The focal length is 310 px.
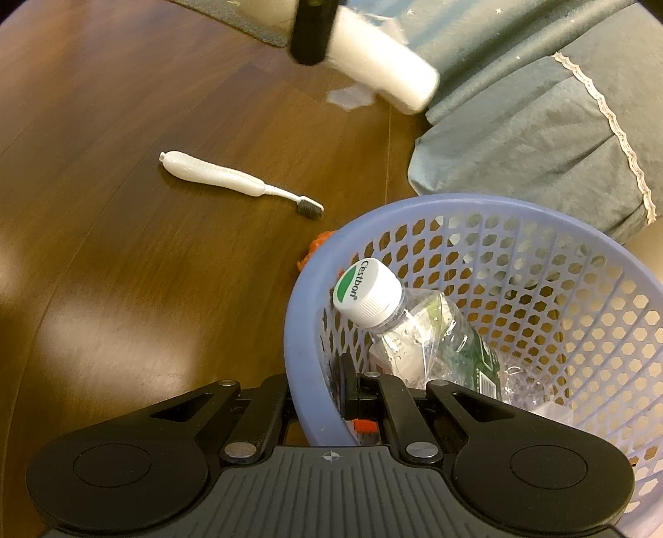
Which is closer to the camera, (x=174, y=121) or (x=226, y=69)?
(x=174, y=121)

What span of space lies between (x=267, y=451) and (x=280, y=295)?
0.195 m

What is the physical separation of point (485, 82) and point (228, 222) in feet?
1.623

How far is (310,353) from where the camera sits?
90 mm

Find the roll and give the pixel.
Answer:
(385, 78)

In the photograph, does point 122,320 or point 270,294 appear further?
point 270,294

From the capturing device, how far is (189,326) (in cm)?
19.7

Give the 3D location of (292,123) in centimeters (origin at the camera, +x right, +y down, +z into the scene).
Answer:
(-4.8, -18.7, 33.6)

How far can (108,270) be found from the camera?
0.575ft

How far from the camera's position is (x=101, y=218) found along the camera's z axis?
7.18 inches

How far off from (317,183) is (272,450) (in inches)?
11.63

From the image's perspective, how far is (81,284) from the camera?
0.525ft

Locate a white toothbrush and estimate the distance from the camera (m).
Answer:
(232, 181), 0.239 m

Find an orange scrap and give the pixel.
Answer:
(318, 242)

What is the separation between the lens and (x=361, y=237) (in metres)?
0.138

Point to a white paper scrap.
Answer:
(347, 97)

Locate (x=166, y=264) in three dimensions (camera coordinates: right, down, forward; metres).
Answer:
(-0.122, -0.009, 0.203)

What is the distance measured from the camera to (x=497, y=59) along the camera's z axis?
0.391 meters

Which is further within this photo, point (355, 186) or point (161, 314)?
point (355, 186)

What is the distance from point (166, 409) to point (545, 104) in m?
0.480

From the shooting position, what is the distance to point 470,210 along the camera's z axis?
6.67 inches
